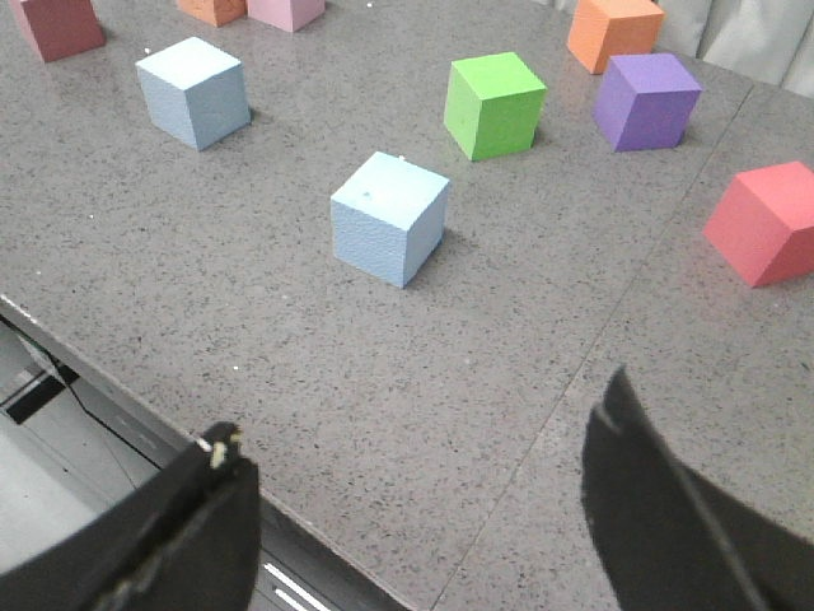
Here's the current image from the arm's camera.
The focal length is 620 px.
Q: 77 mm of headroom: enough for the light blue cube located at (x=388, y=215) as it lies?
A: yes
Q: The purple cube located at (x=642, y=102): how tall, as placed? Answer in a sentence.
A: As it sits, the purple cube located at (x=642, y=102) is 61 mm tall.
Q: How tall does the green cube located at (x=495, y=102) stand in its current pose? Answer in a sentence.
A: As it sits, the green cube located at (x=495, y=102) is 62 mm tall.
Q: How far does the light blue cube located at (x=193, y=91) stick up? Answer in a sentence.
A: In this pose, the height of the light blue cube located at (x=193, y=91) is 58 mm.
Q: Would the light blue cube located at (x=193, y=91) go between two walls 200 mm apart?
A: yes
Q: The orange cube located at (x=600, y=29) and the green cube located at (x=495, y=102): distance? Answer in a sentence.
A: The distance from the orange cube located at (x=600, y=29) to the green cube located at (x=495, y=102) is 197 mm.
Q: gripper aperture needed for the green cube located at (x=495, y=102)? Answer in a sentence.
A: Side to side, the width of the green cube located at (x=495, y=102) is about 89 mm.
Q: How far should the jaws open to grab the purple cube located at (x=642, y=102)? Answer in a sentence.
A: The purple cube located at (x=642, y=102) measures 87 mm across.
